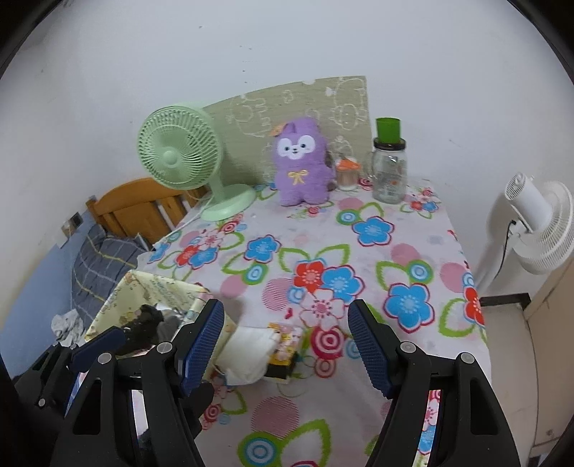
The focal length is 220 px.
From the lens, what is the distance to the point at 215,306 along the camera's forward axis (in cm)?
10.8

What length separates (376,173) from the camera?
1.415 feet

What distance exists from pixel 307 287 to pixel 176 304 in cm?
21.4

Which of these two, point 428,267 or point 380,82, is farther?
point 380,82

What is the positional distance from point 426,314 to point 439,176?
0.45m

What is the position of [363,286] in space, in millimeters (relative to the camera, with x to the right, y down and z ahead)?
(120, 61, 320)

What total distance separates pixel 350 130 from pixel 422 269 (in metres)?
0.39

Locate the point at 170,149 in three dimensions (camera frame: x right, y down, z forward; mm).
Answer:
(-243, -204, 392)

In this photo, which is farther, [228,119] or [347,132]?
[228,119]

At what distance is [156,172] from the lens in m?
0.44

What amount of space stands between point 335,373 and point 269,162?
0.57 meters

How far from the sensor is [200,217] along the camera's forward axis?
0.60 meters

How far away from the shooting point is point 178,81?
47.1cm

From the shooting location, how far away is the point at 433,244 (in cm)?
34.1

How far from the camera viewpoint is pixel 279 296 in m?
0.34

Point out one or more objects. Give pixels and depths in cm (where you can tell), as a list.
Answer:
- white pedestal fan [538, 230]
- desk [413, 230]: 37.9 cm
- white folded soft cloth [248, 354]: 22.7 cm

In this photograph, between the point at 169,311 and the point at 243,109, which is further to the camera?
the point at 243,109

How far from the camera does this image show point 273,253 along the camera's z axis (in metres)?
0.42
